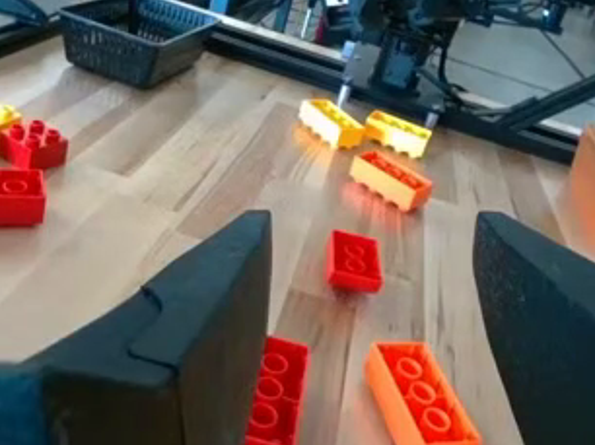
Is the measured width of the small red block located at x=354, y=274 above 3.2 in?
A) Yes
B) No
B
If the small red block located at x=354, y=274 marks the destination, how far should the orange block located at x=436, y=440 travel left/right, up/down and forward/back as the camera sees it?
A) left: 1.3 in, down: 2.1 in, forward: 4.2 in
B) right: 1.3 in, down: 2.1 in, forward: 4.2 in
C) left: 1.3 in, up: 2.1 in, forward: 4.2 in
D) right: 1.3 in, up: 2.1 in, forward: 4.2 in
C
